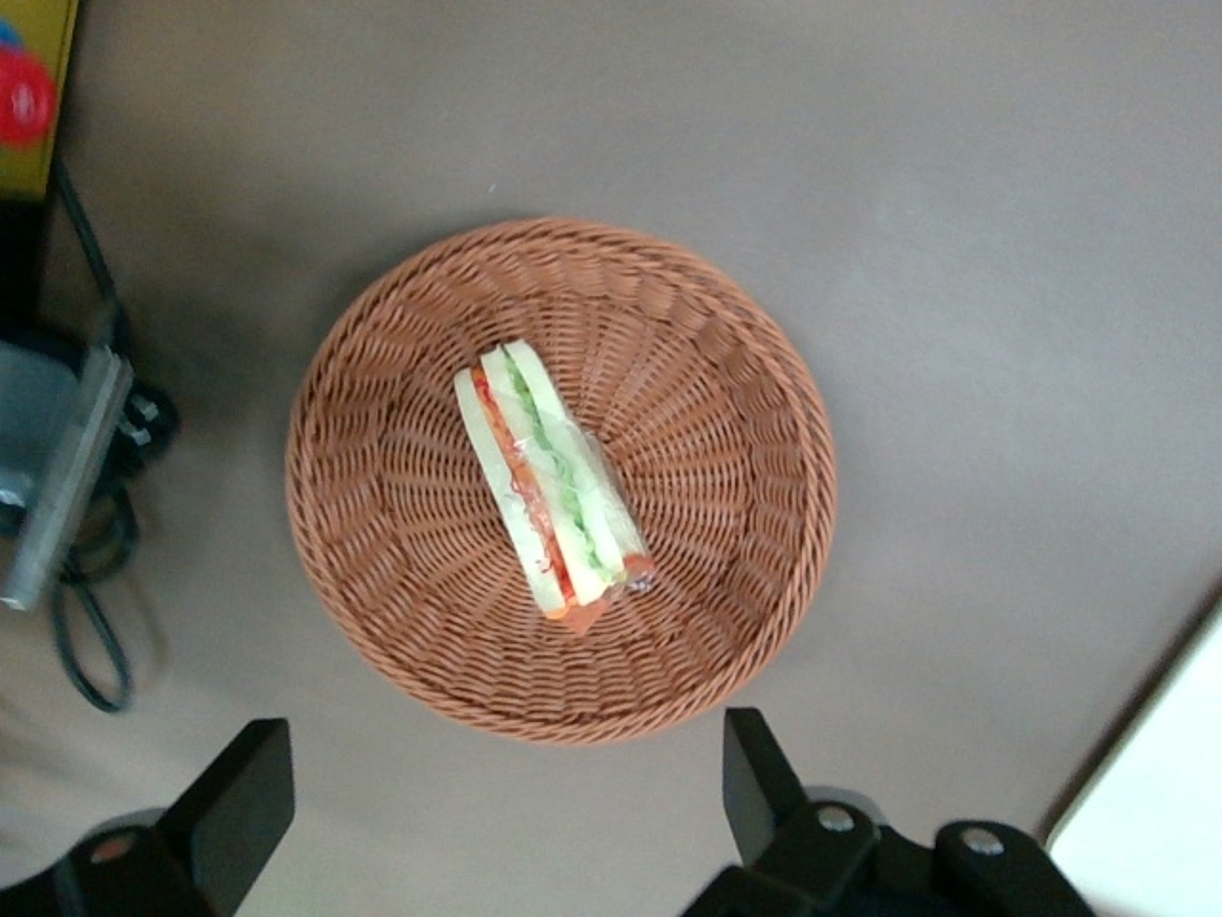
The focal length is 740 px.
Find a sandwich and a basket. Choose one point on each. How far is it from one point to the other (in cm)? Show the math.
Sandwich: at (554, 486), depth: about 34.7 cm
Basket: at (736, 381), depth: about 40.5 cm
Difference across the image: about 11.0 cm
Depth difference = 40.5 - 34.7 = 5.8 cm
Total distance = sqrt(difference across the image^2 + depth difference^2) = sqrt(11.0^2 + 5.8^2) = 12.4 cm
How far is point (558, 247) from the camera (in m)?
0.357
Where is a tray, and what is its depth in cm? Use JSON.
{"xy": [1167, 801], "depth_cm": 49.3}
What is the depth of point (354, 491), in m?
0.424
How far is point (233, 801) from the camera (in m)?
0.119
